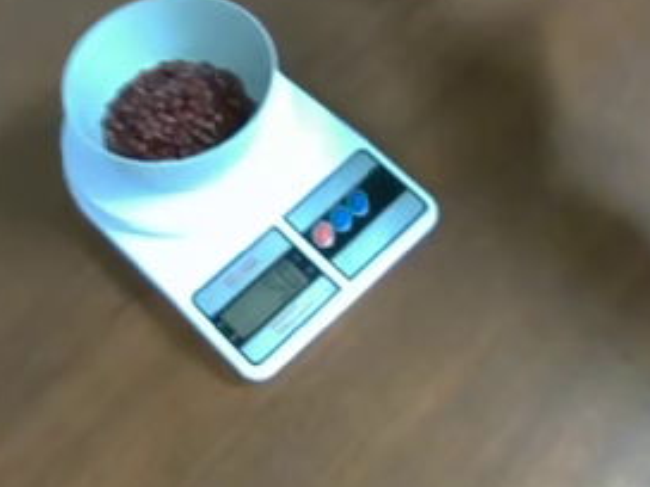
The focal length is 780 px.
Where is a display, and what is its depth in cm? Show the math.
Location: (276, 287)
Edge pixels: (228, 330), (299, 267)
Apparent size = √((299 - 228)² + (330 - 267)²) = 95 px
True size ≈ 5.5 cm
Depth = focal length × true size / apparent size = 780 × 5.5 / 95 = 45.2 cm
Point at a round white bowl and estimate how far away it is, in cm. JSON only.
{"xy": [197, 27], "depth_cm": 46.1}
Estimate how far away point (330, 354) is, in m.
0.441
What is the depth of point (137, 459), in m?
0.430
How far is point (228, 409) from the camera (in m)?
0.435
